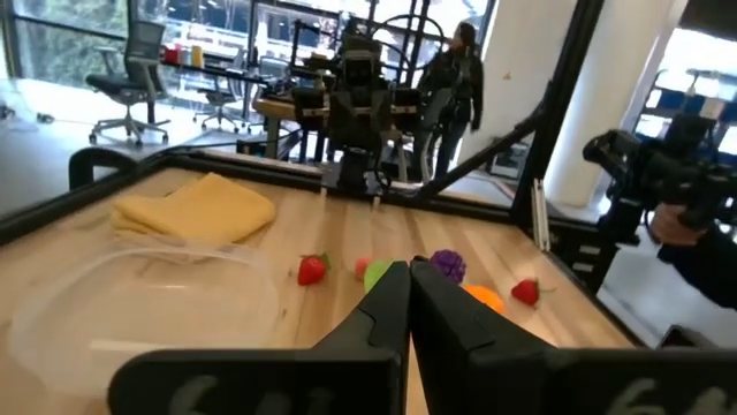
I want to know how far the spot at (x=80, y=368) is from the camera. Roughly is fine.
Roughly 27cm.
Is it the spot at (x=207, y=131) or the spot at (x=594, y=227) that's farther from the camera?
The spot at (x=207, y=131).
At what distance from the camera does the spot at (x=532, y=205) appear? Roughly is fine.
Roughly 75cm.
